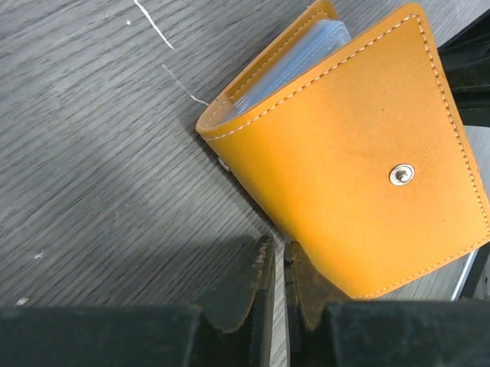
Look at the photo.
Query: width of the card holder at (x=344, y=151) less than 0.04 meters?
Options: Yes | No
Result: No
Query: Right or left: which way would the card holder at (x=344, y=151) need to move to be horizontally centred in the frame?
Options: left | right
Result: left
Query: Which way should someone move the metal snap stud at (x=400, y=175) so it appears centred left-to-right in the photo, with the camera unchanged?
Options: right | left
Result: left
